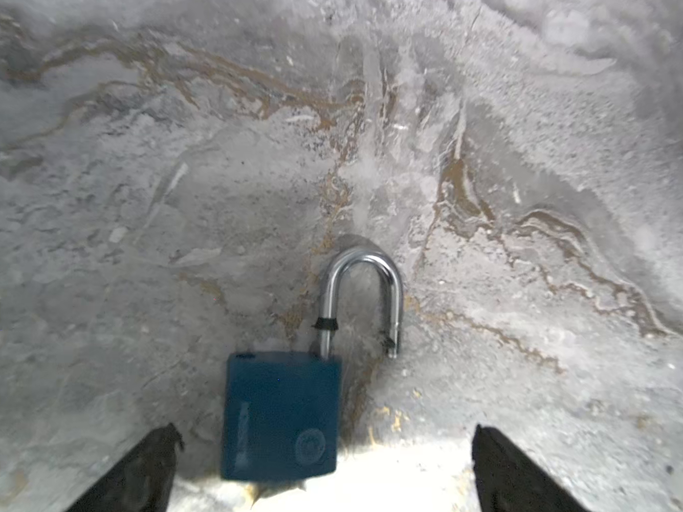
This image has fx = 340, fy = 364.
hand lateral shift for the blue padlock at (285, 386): left by 0.5 inches
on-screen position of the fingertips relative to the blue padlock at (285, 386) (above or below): below
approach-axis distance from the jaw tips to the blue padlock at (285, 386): 0.7 inches
